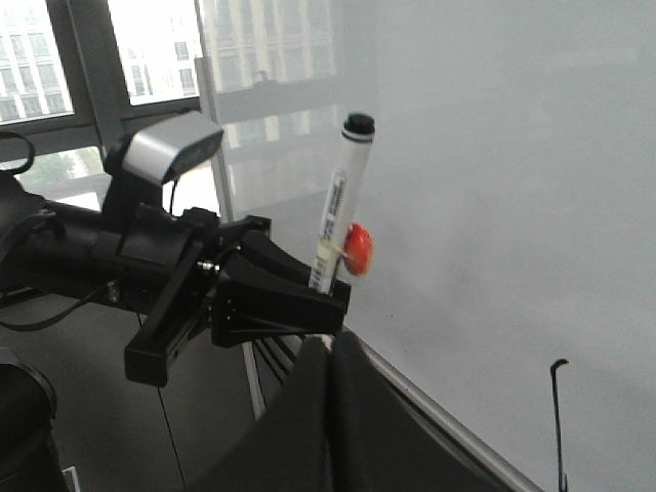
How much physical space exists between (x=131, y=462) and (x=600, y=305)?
1.01 m

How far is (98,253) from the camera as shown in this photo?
0.28 metres

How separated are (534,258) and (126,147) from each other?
0.822 feet

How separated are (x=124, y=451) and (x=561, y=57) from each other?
1049mm

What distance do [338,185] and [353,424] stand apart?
0.586ft

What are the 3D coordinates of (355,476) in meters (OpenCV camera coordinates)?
(0.003, 0.030, 0.063)

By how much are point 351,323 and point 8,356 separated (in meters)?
0.33

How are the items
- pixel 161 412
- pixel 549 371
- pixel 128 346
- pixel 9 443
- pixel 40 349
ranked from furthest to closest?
1. pixel 161 412
2. pixel 40 349
3. pixel 9 443
4. pixel 549 371
5. pixel 128 346

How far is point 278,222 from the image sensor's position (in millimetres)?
703

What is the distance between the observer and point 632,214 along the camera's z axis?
0.26m

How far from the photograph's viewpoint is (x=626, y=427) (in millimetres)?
293

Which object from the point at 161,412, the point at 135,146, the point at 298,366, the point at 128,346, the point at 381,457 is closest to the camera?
the point at 381,457

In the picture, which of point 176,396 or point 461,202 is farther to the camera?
point 176,396

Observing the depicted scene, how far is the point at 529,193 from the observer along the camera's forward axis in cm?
31.3

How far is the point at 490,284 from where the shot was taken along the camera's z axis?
36.1cm

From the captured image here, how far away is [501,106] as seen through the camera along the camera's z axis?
316mm

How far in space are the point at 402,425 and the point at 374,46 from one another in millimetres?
384

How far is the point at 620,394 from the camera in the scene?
0.29 m

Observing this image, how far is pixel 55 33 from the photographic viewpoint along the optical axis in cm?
114.2

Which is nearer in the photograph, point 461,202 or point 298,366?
point 298,366

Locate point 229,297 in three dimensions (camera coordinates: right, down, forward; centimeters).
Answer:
(-5.6, 3.4, 27.3)

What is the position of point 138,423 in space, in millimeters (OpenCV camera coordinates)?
(-382, 373, 1001)

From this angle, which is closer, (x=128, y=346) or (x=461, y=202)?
(x=128, y=346)
